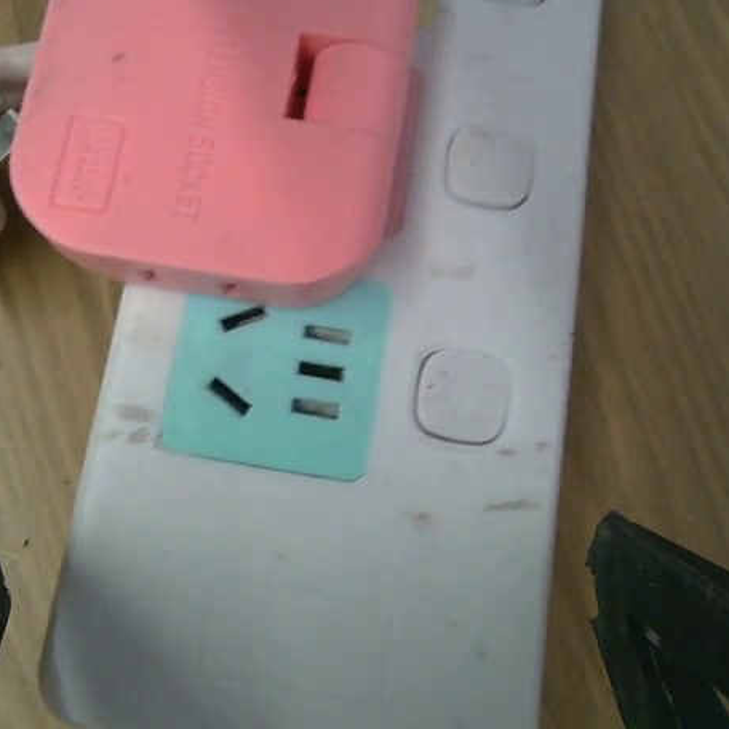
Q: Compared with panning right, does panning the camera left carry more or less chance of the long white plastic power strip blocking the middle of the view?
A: more
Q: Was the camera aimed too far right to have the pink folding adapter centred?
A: yes
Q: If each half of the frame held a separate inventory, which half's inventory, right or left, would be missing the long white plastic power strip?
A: right
